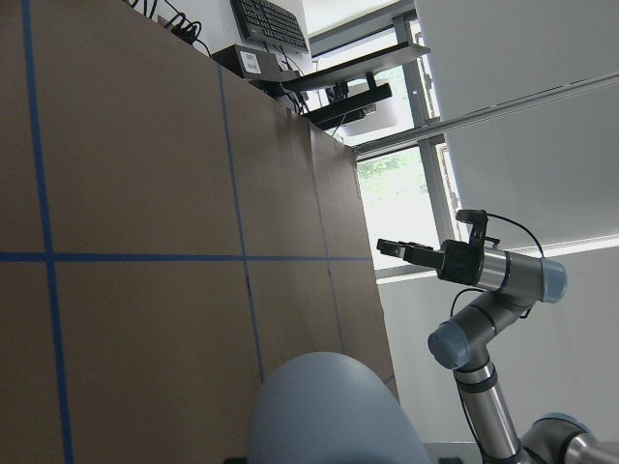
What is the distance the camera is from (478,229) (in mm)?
795

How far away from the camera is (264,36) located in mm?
1314

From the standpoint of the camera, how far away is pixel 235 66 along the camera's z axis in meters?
1.074

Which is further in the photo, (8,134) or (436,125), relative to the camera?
(436,125)

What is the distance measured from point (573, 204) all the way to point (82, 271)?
2.414 metres

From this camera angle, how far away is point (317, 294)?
1.124m

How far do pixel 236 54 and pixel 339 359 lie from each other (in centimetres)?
102.3

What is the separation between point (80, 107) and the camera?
0.587 metres

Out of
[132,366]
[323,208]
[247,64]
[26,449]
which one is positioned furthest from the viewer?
[323,208]

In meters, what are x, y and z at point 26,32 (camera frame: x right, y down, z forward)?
(-0.339, -0.242, 0.534)

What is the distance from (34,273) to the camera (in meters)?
0.492

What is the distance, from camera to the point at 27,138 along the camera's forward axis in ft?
1.681

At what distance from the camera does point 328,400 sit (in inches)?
6.05

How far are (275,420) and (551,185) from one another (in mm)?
2575

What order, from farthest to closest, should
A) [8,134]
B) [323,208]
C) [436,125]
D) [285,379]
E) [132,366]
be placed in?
1. [436,125]
2. [323,208]
3. [132,366]
4. [8,134]
5. [285,379]

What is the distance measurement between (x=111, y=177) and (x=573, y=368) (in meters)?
2.437

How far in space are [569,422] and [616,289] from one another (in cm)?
161.3

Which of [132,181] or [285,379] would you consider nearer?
[285,379]

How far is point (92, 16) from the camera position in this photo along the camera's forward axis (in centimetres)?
63.2

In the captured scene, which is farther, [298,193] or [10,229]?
[298,193]

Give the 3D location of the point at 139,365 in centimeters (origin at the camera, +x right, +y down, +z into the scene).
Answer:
(-22.5, 17.5, 59.5)

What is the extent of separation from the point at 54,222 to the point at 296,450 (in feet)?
1.618

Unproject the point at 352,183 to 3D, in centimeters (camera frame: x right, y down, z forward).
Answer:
(14.6, -17.2, 152.4)
